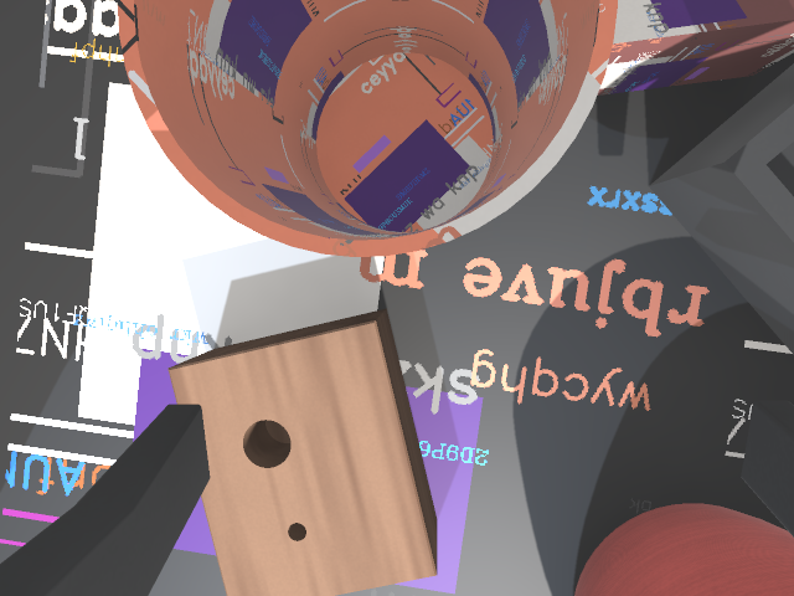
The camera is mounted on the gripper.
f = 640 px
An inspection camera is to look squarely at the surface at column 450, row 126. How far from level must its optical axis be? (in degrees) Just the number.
90
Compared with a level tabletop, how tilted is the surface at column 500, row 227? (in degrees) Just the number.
0
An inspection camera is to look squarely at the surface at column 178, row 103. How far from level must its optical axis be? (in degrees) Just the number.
2
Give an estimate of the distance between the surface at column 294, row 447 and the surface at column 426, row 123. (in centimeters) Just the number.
9
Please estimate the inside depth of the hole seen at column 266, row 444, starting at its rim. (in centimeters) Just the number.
2
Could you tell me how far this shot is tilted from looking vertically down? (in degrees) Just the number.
5
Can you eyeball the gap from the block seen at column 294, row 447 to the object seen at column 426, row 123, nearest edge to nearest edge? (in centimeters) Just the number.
2
